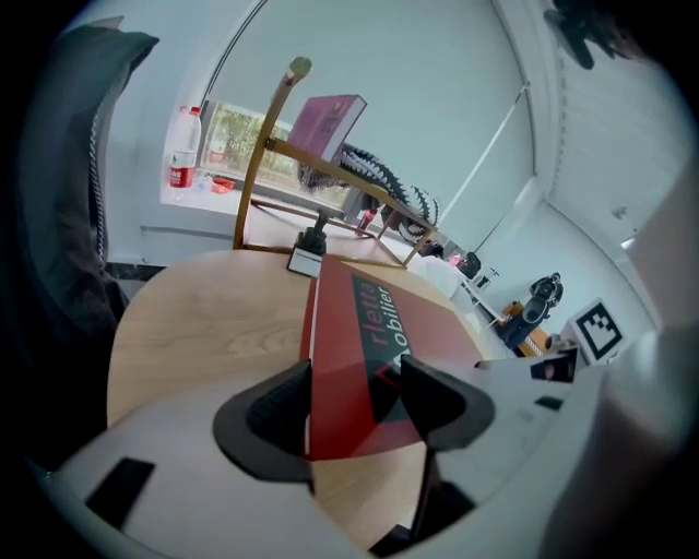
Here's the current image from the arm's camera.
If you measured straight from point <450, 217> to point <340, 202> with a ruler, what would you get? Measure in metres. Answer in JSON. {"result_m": 1.105}
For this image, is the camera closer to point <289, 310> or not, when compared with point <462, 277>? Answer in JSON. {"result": true}
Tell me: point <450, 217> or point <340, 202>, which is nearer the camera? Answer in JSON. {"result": "point <340, 202>"}
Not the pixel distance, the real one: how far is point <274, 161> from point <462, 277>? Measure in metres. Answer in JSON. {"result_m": 2.610}
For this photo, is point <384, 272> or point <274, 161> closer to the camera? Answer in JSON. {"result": "point <384, 272>"}
